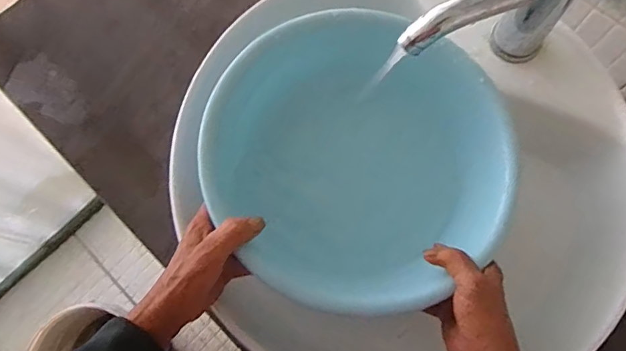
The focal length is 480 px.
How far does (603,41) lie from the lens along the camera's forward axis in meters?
0.591

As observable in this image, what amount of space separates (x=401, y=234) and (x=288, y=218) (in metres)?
0.113

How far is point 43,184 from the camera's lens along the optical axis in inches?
43.33

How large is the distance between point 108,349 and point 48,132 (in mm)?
421

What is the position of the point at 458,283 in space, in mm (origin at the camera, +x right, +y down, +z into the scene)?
(114, 84, 384)

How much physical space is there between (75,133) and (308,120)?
358 mm

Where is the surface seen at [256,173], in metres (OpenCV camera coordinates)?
(-0.056, -0.003, 0.475)

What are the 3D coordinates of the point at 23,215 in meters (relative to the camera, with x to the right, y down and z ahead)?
(-0.699, 0.095, 1.149)

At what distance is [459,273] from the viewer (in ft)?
1.263

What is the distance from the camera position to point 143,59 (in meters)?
0.670

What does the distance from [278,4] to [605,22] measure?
0.392 m

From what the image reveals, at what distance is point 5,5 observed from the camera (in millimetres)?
708

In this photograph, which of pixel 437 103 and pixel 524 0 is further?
pixel 437 103

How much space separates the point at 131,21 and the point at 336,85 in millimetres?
374

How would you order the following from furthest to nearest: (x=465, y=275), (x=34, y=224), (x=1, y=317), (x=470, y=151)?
(x=1, y=317) > (x=34, y=224) > (x=470, y=151) > (x=465, y=275)

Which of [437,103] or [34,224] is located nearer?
[437,103]

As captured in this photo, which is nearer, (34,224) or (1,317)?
(34,224)

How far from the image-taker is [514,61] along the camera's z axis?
50.8 centimetres

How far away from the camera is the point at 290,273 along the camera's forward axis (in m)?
0.470

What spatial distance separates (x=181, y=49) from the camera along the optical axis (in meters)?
0.674

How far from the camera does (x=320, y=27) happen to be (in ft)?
1.505

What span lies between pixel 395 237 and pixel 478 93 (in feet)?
0.526

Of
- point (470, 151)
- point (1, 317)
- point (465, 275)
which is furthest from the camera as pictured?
point (1, 317)
